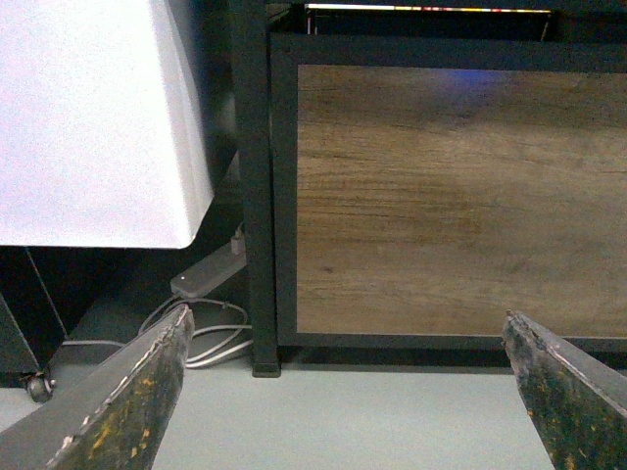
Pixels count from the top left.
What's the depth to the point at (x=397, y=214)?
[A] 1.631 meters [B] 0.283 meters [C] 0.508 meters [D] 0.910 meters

[C]

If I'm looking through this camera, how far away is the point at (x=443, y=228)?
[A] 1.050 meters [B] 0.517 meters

[B]

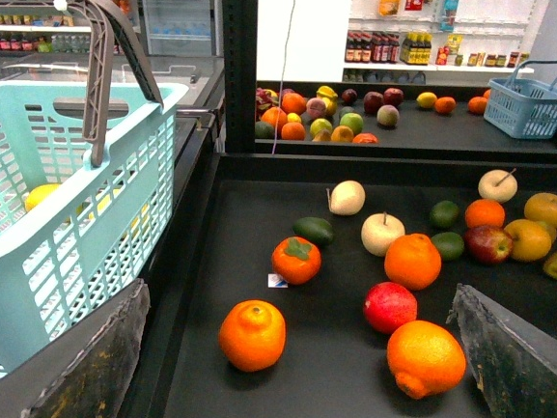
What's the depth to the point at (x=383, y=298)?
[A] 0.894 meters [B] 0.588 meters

[B]

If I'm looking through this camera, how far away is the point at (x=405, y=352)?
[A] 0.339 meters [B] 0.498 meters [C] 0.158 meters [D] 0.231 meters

[B]

